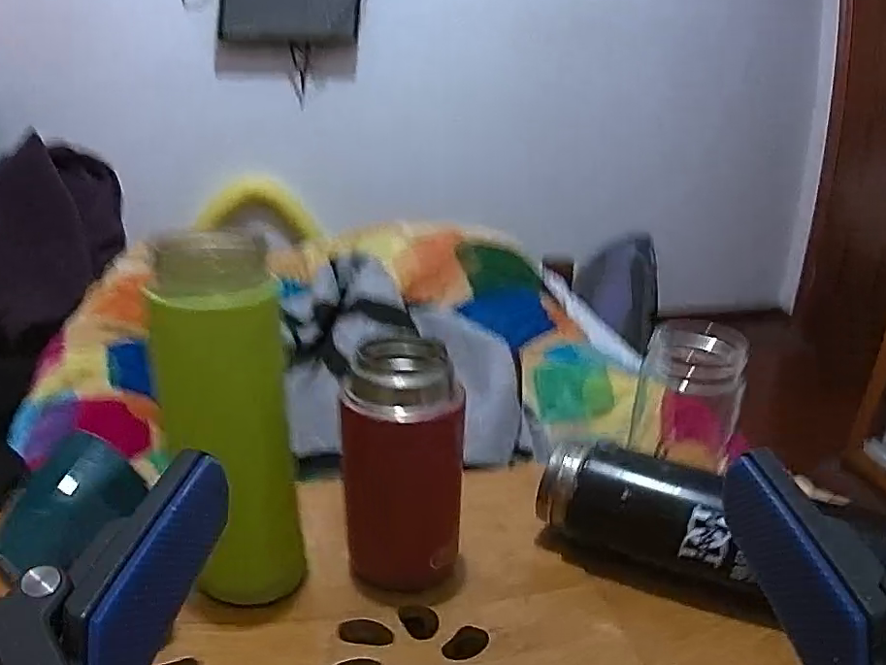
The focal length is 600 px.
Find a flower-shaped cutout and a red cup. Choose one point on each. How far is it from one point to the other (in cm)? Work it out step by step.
Flower-shaped cutout: at (410, 658), depth ≈ 23.4 cm
Red cup: at (402, 469), depth ≈ 25.6 cm
Offset across the image ≈ 8.9 cm
Depth offset = 25.6 − 23.4 = 2.2 cm
Straight-line distance = √(offset across the image² + depth offset²) = √(8.9² + 2.2²) = 9.2 cm
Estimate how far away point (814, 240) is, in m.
2.268
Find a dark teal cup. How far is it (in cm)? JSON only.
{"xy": [75, 513], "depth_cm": 22.2}
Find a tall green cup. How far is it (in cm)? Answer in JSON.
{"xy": [225, 406], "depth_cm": 22.6}
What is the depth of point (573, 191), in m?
1.970
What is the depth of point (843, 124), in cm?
205.6
